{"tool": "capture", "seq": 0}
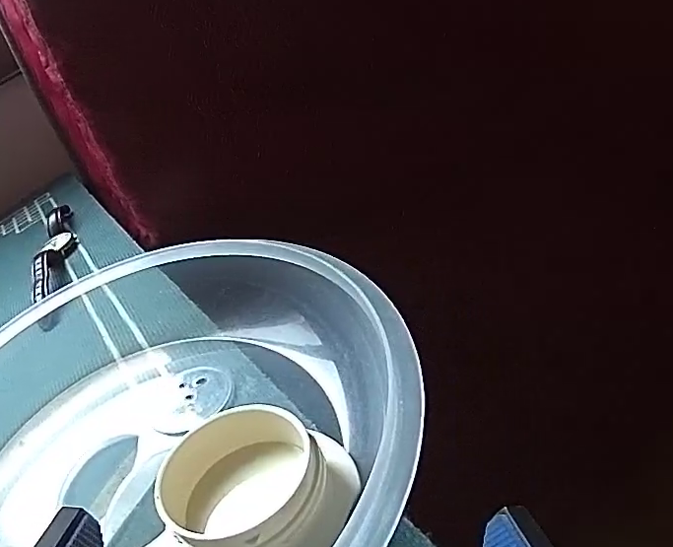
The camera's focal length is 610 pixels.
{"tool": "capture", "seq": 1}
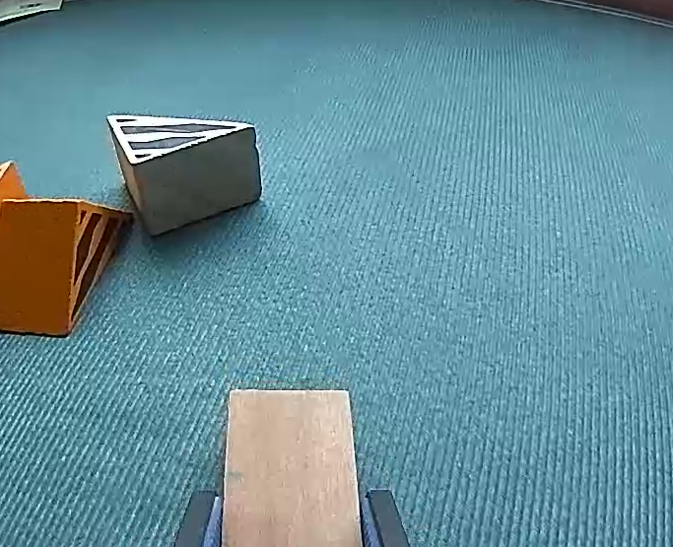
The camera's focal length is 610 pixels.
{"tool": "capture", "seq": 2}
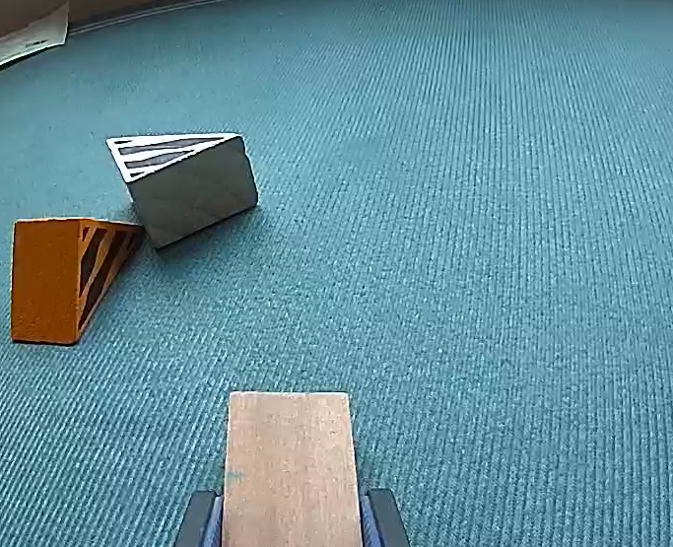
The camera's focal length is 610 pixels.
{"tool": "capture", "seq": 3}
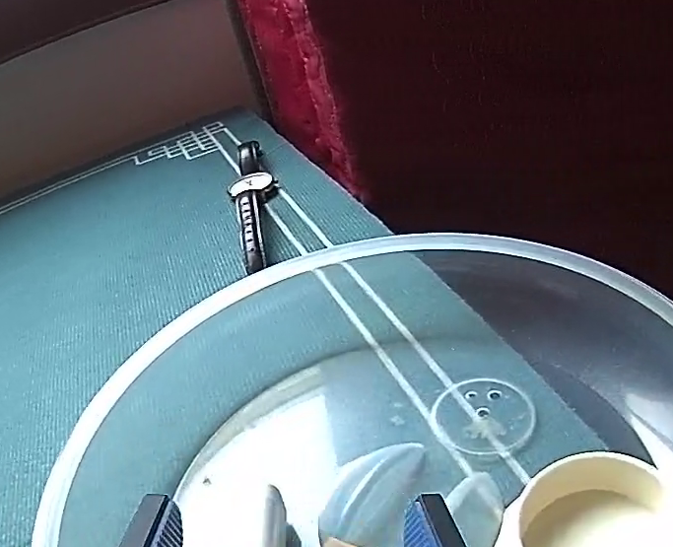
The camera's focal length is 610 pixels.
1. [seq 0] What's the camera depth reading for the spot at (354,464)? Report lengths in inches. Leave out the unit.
7.1
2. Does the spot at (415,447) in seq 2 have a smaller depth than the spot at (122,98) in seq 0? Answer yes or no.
yes
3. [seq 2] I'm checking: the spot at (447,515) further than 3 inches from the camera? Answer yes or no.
yes
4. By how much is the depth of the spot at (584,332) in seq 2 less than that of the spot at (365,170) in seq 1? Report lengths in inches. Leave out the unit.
2.8
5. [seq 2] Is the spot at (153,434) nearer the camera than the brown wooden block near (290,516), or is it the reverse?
brown wooden block near (290,516)
